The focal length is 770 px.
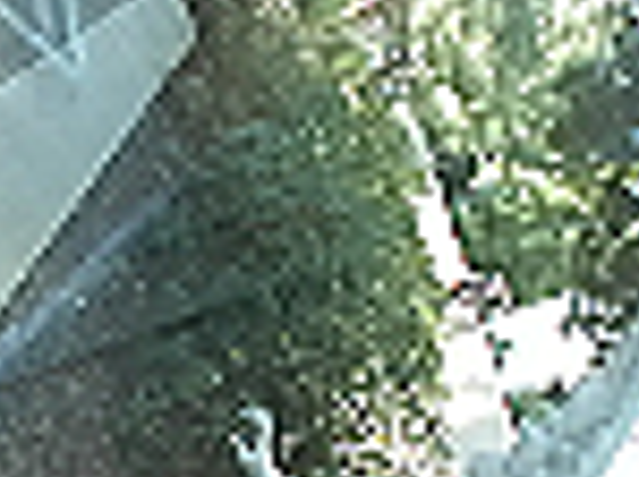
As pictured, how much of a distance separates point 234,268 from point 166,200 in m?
0.057

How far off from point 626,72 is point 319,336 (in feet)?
0.681

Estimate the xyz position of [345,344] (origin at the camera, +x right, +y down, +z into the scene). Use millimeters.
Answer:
(14, 62, 450)

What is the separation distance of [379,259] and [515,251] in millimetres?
69

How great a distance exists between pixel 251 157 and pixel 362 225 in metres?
0.073

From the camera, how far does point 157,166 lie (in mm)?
447

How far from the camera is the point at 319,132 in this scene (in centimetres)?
41.1

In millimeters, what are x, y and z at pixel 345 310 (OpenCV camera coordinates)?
(13, 41, 435)

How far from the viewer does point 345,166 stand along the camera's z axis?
0.412 meters

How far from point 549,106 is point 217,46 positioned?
0.573 feet

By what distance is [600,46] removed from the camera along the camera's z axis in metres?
0.369

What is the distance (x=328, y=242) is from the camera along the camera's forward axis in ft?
1.391

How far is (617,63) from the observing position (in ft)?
1.204

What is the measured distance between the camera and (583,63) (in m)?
0.370

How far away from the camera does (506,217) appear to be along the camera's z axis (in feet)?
1.266

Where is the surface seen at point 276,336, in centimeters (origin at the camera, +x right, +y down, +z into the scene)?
(-2.6, 5.9, 45.6)

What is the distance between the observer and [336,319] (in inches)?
17.30
